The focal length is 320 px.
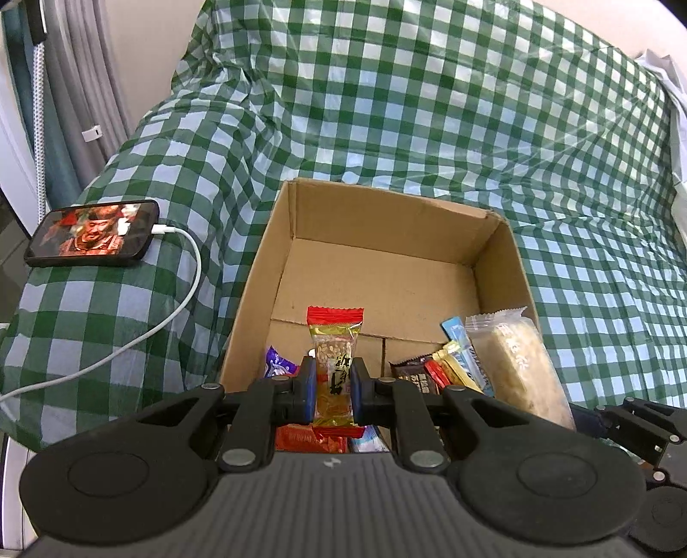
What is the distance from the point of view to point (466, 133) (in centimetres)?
55.8

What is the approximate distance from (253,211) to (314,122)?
0.225 metres

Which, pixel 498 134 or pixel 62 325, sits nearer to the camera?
pixel 62 325

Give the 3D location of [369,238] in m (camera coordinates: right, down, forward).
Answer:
(0.047, -0.065, 0.424)

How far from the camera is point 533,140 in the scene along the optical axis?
1.793 ft

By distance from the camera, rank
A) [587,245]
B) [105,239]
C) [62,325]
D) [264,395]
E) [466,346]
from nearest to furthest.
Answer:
[264,395] < [62,325] < [105,239] < [466,346] < [587,245]

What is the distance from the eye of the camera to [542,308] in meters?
0.434

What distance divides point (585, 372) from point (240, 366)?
1.579ft

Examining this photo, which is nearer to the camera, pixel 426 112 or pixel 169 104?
pixel 169 104

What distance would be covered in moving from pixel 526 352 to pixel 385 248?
0.949 feet

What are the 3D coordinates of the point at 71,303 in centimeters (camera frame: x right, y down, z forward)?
(-23.0, 1.5, 20.8)

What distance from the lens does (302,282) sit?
396 millimetres

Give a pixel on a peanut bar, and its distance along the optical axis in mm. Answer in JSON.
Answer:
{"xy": [333, 365], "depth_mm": 145}

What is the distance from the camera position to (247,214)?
0.493m

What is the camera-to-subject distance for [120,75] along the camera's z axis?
2.002 ft

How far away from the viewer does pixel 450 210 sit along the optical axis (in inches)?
14.31

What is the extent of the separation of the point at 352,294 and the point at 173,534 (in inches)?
14.39

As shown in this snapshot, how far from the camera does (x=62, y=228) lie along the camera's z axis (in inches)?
9.44
